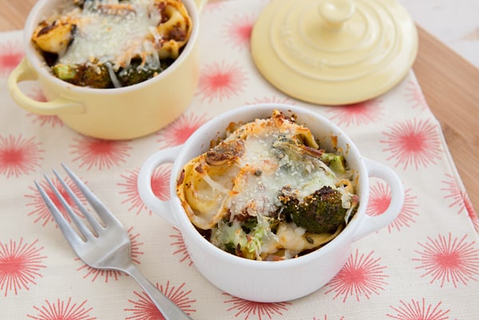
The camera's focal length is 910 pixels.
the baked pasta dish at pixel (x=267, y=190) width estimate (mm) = 92
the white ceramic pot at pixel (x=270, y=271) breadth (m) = 0.127
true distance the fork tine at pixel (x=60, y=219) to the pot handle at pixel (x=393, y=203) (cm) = 18.7
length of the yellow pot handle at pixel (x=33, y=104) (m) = 0.048
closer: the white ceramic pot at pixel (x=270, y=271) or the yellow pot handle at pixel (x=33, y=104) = white ceramic pot
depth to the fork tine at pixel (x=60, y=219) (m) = 0.514
